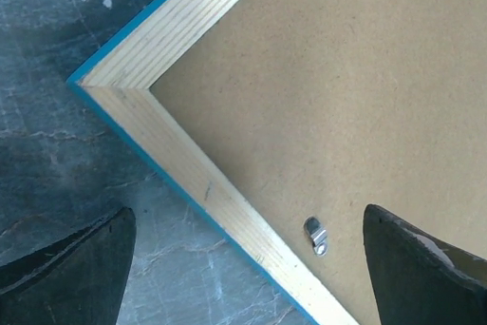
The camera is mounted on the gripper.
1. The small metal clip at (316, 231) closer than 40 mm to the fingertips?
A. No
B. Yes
A
